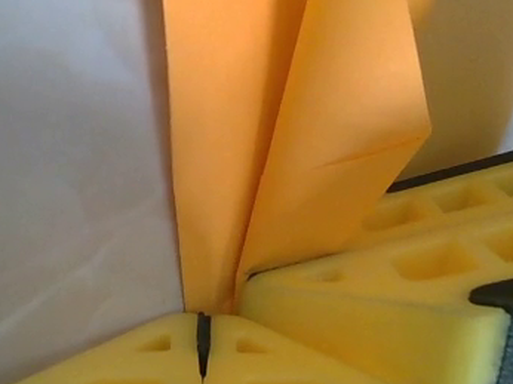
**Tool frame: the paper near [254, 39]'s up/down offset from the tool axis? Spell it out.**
Up: five centimetres

